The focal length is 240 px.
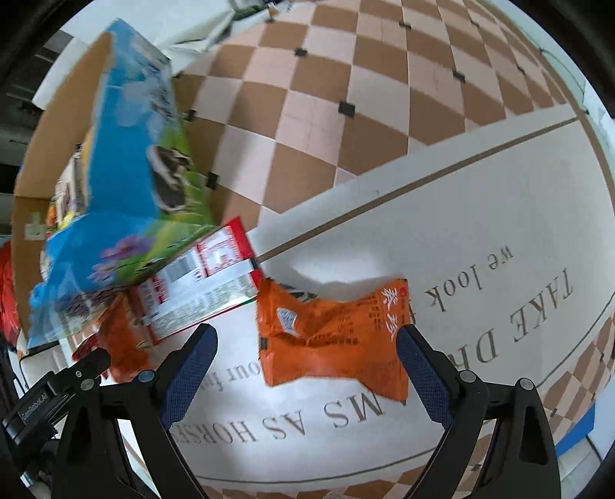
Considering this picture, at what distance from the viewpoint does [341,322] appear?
0.13 metres

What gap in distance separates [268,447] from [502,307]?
24.1 centimetres

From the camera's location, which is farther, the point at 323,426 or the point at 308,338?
the point at 323,426

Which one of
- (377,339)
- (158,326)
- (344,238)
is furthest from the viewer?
(158,326)

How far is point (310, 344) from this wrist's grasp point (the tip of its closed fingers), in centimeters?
1.1

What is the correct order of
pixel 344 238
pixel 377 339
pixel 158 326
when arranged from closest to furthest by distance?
1. pixel 377 339
2. pixel 344 238
3. pixel 158 326

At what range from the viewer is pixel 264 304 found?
146 millimetres

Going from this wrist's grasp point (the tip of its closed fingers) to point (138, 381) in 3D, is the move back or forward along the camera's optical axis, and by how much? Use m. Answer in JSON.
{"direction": "back", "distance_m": 0.068}

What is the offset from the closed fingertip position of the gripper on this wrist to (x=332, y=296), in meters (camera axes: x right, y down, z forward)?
(0.017, -0.012, 0.030)

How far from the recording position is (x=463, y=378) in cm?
6.3

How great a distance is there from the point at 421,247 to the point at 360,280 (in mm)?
47

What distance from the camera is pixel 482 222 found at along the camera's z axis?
135 mm

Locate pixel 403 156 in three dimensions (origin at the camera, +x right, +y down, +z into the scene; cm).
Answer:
(6.9, -7.3, 14.6)

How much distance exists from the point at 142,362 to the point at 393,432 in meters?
0.24

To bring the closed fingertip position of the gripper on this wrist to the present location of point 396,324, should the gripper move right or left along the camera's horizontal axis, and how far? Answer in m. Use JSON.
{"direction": "right", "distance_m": 0.054}

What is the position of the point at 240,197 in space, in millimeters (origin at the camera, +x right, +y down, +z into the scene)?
(-49, -48, 170)

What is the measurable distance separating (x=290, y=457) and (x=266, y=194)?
24.1 centimetres

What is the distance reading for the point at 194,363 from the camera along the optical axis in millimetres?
82

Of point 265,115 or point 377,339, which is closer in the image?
point 377,339

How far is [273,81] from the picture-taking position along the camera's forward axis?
0.528 feet

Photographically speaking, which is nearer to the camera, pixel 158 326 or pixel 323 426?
pixel 323 426

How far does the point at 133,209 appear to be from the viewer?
0.306ft

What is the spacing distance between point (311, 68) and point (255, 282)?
0.611 feet

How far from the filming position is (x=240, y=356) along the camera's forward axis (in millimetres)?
175

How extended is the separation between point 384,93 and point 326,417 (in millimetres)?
264

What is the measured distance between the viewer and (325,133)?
15.6cm

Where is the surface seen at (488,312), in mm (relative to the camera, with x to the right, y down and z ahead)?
(137, 39, 136)
